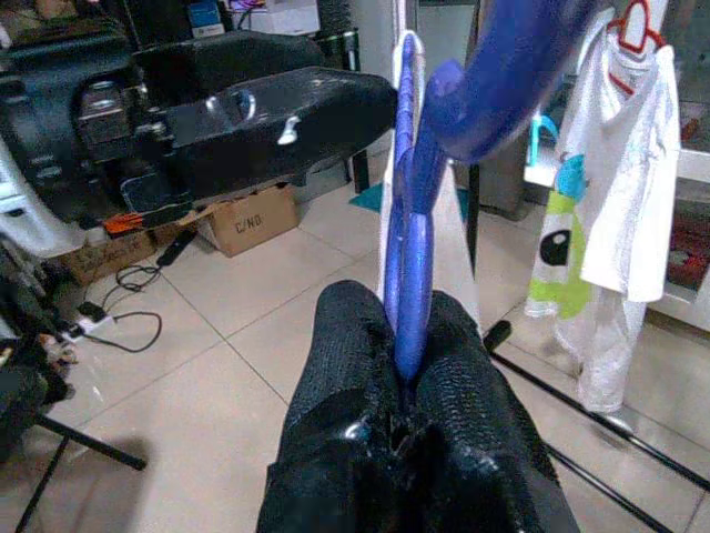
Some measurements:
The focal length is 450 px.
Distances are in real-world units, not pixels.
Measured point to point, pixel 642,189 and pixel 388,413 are 57.9 centimeters apart.
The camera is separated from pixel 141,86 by 12.8 centimeters.
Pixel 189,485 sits 92.7 centimeters from the camera.
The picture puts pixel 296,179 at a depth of 14.9 centimeters.
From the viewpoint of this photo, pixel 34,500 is 87.2 centimeters away.
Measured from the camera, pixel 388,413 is 6.1 centimeters away.
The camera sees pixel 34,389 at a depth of 79.4 centimeters.
